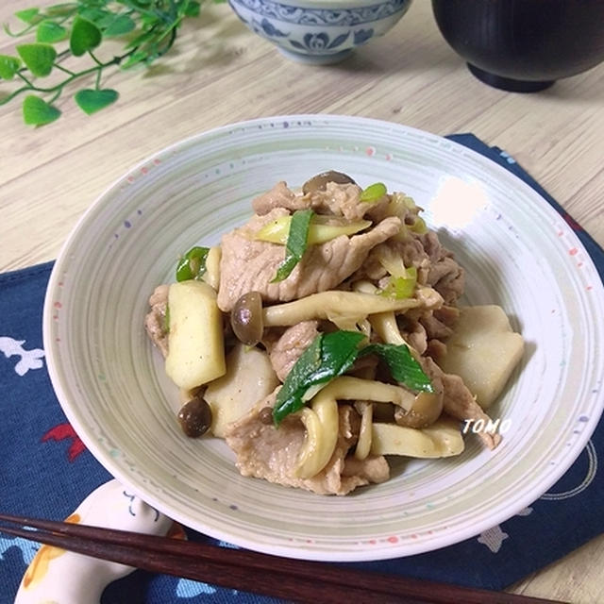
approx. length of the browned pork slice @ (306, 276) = 0.068 meters
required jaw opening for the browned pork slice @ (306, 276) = 0.034 meters
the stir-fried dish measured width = 0.136 meters
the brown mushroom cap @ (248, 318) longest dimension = 0.019 meters
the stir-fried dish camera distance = 0.366 meters
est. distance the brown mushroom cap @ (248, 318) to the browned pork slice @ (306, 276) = 0.027 meters
